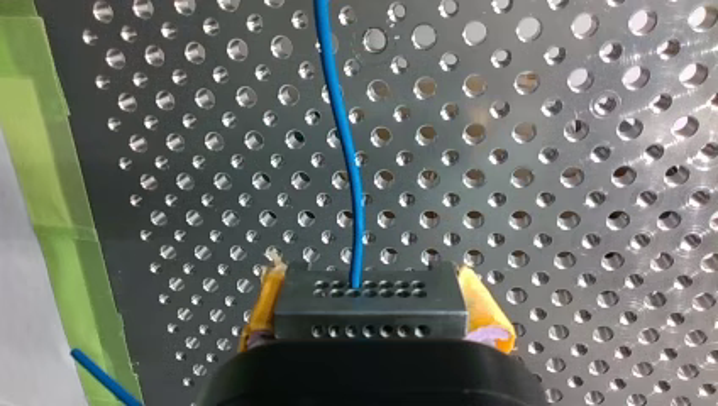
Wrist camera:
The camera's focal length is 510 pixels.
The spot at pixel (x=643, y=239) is 0.0 inches above the tabletop.
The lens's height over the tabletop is 8.5 inches.
